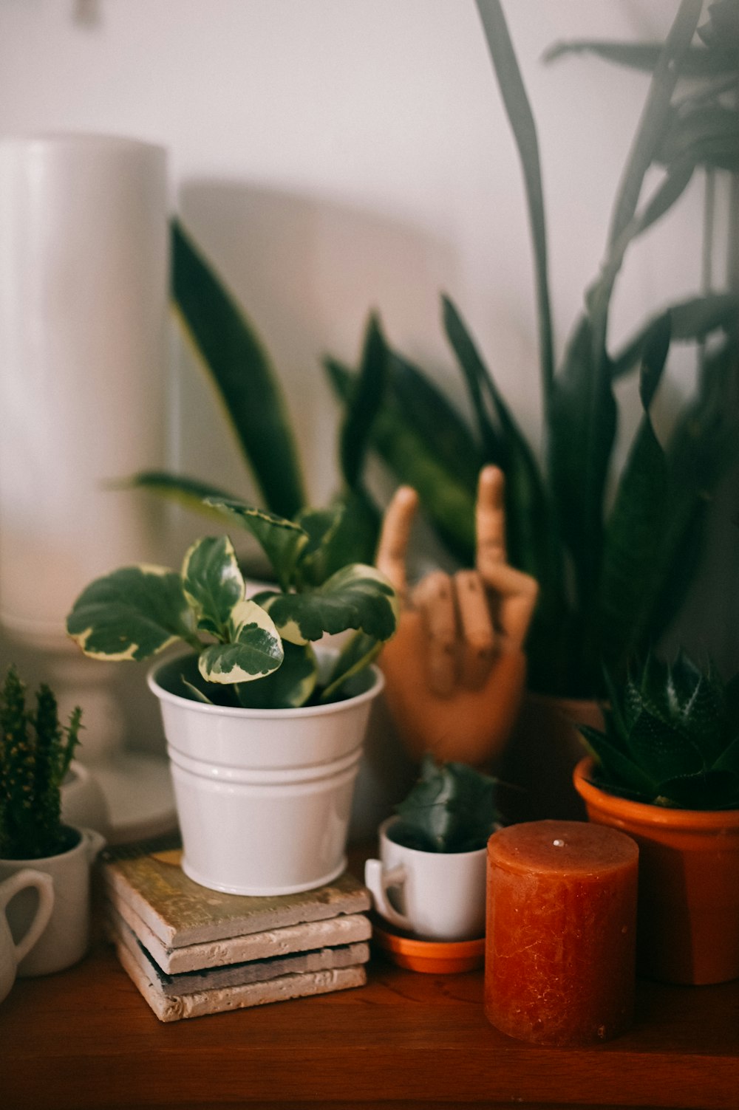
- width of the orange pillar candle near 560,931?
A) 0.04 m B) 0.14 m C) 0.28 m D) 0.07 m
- D) 0.07 m
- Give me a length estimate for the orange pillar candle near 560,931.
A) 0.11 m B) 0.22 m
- A) 0.11 m
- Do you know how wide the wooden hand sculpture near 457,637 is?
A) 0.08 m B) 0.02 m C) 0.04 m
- A) 0.08 m
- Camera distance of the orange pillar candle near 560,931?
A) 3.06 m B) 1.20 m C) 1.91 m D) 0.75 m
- D) 0.75 m
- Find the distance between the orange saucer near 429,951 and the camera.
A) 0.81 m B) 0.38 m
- A) 0.81 m
